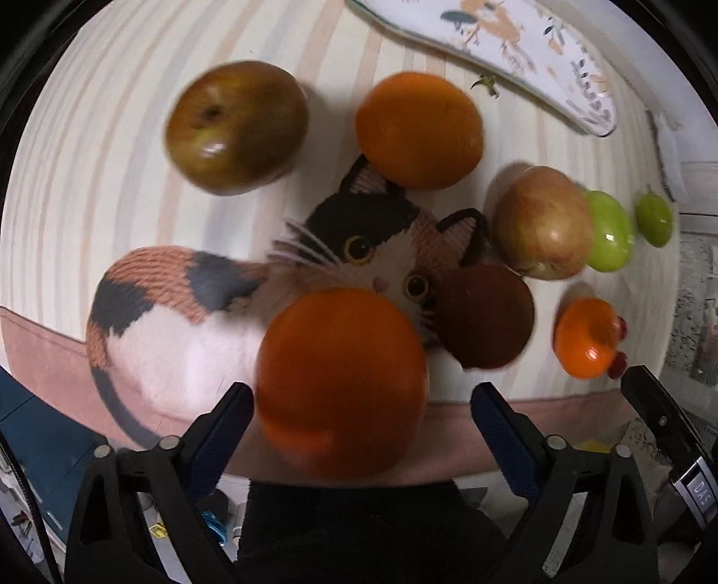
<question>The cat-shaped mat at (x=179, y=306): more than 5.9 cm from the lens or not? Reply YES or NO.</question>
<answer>YES</answer>
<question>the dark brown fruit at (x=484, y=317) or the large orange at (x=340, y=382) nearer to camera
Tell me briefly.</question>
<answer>The large orange, I think.</answer>
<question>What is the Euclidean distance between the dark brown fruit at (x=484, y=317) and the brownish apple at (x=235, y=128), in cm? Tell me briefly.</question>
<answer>They're about 12.8 cm apart.</answer>
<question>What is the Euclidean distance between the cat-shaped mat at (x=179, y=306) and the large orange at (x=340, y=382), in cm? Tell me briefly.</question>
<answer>That's roughly 11.0 cm.</answer>
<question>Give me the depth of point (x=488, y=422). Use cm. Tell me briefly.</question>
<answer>Its depth is about 9.4 cm.</answer>
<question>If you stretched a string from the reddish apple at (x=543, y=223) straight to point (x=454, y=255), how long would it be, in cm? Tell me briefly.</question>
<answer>Approximately 5.9 cm.</answer>
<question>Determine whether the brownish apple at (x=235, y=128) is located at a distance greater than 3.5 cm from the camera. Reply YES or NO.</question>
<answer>YES</answer>
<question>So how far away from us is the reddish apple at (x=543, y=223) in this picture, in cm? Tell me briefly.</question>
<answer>The depth is 10.6 cm.</answer>
